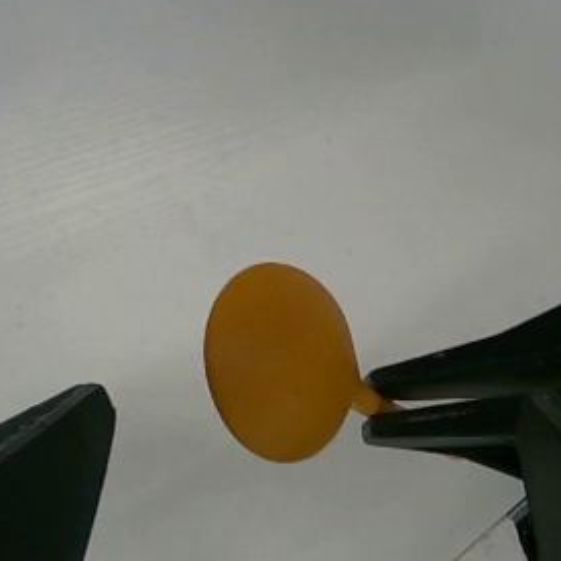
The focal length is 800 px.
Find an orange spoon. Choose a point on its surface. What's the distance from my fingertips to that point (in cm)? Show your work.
Where the fingertips would meet: at (314, 403), depth ~ 14.9 cm
Orange spoon: at (285, 383), depth ~ 17.3 cm
Forward = object depth - fingertip depth = 17.3 - 14.9 = 2.4 cm
Right of the fingertips ~ -0.7 cm
Down from the fingertips ~ -0.2 cm
Distance = sqrt(forward**2 + right**2 + down**2) = sqrt(2.4**2 + (-0.7)**2 + (-0.2)**2) = 2.5 cm
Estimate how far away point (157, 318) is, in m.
0.402
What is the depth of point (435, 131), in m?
0.518
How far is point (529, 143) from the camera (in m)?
0.576
